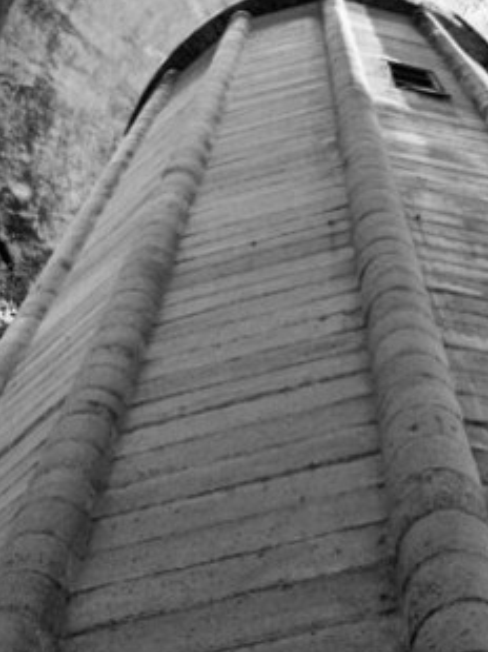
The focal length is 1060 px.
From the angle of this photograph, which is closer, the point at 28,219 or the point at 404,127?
the point at 404,127

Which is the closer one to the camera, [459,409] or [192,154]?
[459,409]

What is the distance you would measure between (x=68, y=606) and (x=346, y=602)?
83cm

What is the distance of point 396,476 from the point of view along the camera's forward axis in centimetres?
303

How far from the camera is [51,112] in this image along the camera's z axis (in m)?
13.2

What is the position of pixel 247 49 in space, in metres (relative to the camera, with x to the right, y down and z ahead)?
(0.04, -2.68, 10.49)

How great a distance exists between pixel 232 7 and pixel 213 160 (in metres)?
5.35

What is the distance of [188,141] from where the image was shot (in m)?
7.23

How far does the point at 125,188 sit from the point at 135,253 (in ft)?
11.0

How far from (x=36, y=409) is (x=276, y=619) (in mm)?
2416

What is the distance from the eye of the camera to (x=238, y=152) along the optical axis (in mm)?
7181

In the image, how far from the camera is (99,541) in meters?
3.36

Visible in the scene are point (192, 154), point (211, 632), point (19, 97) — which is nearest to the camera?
point (211, 632)

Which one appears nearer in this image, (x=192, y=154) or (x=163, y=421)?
(x=163, y=421)

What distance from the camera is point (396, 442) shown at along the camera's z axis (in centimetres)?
319

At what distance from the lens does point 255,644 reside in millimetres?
2742

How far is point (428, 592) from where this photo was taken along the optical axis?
254cm

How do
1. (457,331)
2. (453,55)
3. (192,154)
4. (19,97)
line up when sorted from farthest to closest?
(19,97) > (453,55) > (192,154) > (457,331)

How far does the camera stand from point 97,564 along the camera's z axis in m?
3.25

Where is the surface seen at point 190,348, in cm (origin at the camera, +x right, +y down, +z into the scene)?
(-23, 9, 451)

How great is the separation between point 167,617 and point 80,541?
1.66 ft

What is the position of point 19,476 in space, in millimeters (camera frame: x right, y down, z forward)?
(-892, 602, 4273)

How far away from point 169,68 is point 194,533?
9.54m
